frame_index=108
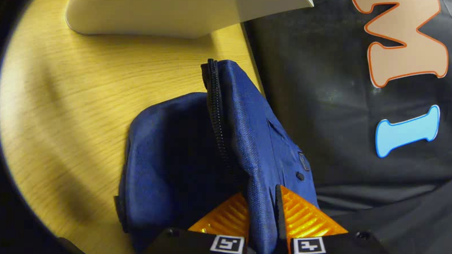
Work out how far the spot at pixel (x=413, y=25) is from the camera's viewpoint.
0.211 m

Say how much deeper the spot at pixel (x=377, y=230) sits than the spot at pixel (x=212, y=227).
0.399 m

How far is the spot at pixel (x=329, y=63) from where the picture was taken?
0.429 m

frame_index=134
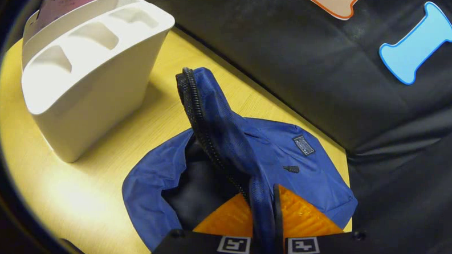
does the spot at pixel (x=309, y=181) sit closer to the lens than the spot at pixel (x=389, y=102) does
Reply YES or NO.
YES

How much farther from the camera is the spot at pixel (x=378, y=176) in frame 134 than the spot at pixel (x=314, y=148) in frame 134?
0.244 m

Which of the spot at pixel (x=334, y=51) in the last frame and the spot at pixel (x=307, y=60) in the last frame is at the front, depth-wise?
the spot at pixel (x=334, y=51) in the last frame

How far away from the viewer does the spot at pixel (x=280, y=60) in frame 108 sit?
0.501 m

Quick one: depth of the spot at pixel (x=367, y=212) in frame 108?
0.586 m

